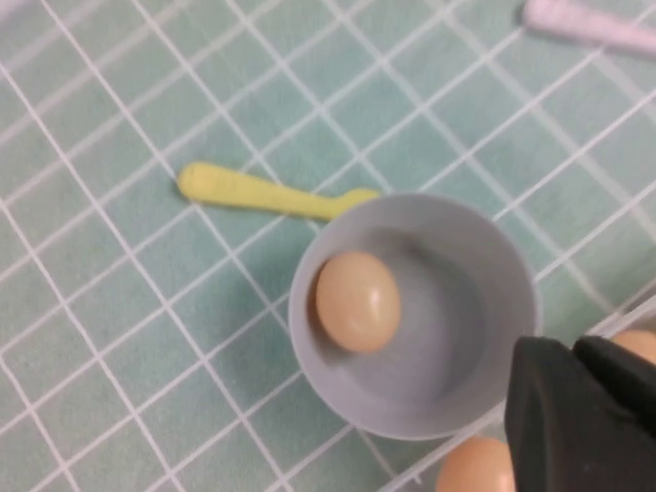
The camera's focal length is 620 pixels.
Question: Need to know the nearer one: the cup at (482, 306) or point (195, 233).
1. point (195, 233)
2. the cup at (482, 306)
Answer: 2

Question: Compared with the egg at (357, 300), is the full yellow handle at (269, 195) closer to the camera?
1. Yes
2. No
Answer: 2

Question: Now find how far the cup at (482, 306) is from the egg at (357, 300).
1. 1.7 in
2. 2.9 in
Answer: 2

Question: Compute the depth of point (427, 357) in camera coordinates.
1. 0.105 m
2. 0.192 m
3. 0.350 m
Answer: 3

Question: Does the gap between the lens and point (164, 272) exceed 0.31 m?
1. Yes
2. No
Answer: 1

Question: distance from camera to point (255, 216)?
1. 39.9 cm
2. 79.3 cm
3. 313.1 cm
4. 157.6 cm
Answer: 1

